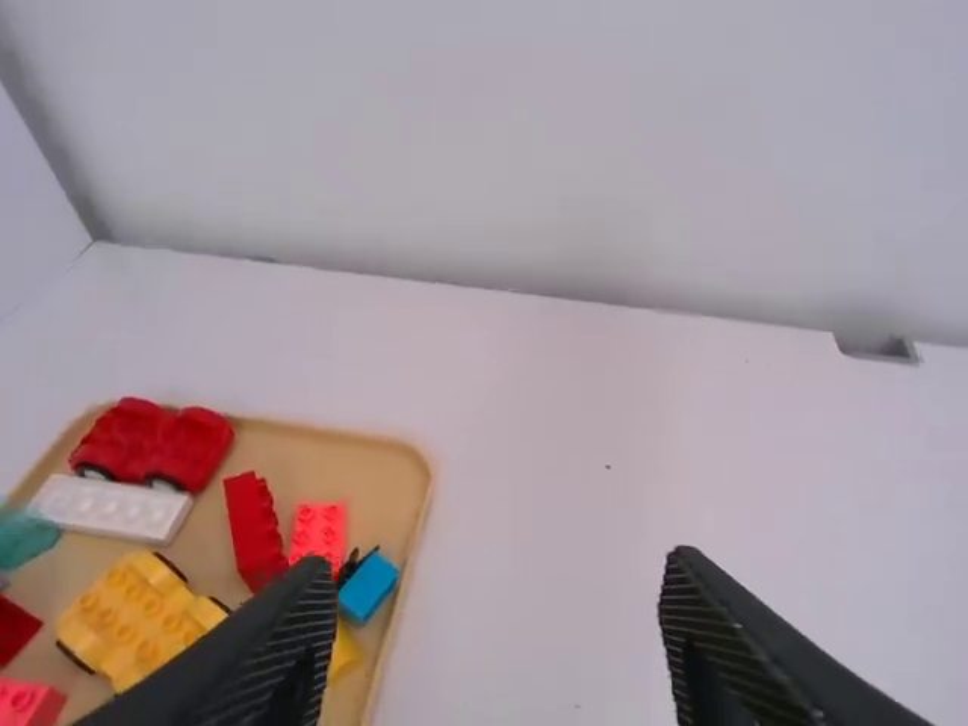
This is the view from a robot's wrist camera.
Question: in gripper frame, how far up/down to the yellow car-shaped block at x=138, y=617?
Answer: down: 0.181 meters

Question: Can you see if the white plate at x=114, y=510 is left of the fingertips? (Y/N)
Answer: Y

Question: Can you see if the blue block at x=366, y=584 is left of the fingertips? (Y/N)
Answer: Y

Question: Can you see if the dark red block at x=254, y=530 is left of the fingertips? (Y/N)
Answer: Y

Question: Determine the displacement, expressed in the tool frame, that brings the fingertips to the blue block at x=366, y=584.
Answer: left: 0.072 meters, then down: 0.176 meters, then forward: 0.168 meters

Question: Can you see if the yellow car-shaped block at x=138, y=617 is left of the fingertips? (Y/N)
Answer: Y

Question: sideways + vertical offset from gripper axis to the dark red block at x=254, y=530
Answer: left: 0.141 meters, then down: 0.162 meters

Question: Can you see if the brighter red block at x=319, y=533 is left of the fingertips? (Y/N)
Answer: Y

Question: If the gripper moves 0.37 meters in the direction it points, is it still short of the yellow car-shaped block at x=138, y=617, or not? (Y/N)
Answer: N

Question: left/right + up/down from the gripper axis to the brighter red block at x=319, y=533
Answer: left: 0.110 meters, then down: 0.179 meters

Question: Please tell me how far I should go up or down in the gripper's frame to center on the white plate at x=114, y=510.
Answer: down: 0.171 meters

